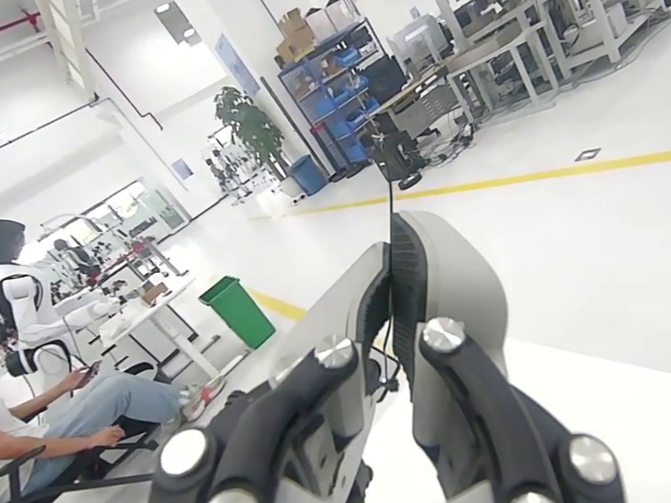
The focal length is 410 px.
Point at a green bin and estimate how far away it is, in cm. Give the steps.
Position in the image: (225, 297)
Opposite edges: (213, 284), (267, 338)
Size in pixels = √((267 - 213)² + (338 - 284)²) = 76 px
True size ≈ 49.3 cm
Depth = focal length × true size / size in pixels = 410 × 49.3 / 76 = 266.0 cm
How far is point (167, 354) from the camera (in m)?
3.012
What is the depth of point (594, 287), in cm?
156.6
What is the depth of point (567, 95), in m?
3.407
